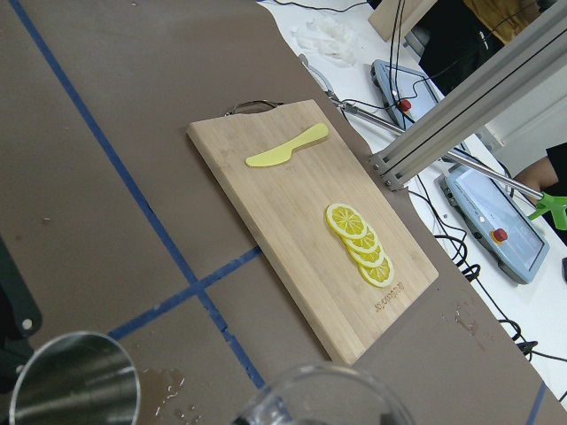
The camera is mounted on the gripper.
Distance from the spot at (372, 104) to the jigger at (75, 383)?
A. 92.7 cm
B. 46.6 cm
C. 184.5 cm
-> A
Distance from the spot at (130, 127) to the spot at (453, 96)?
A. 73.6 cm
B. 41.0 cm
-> B
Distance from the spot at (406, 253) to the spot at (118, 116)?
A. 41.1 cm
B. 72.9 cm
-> A
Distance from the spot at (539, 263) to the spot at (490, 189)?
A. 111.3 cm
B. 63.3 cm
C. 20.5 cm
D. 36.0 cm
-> C
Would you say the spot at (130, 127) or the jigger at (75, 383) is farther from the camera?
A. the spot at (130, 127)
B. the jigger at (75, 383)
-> A
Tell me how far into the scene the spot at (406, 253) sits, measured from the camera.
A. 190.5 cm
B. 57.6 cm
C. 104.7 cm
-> B
